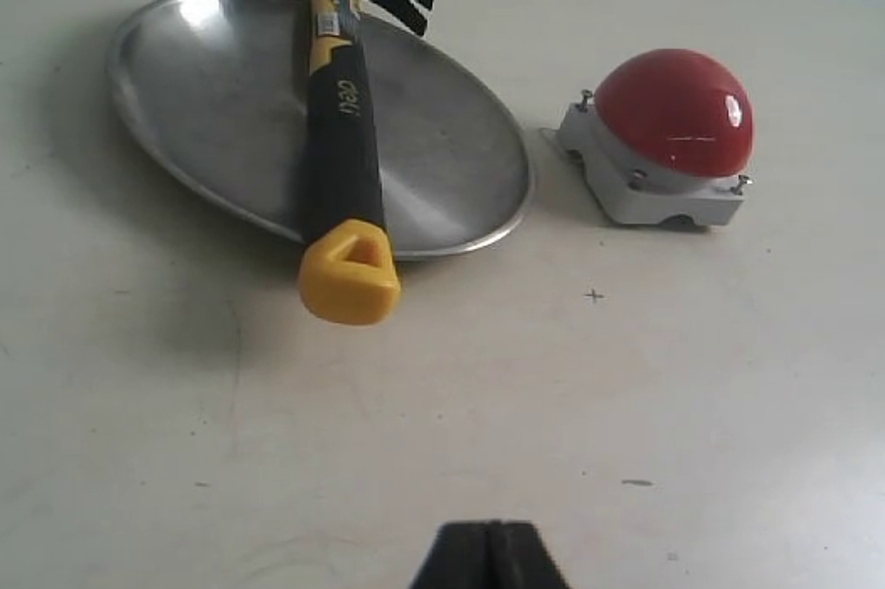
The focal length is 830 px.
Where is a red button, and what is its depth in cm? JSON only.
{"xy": [668, 103], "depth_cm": 39.9}
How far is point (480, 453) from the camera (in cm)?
28.8
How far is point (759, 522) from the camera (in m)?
0.315
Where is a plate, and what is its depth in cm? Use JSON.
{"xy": [206, 69], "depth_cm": 36.9}
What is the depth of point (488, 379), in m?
0.313
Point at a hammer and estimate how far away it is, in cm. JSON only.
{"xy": [347, 281], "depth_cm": 25.6}
